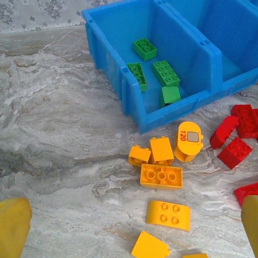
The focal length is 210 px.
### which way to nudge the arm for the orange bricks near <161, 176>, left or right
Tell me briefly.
right

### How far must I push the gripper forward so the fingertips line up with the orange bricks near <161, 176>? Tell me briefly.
About 201 millimeters, forward only.

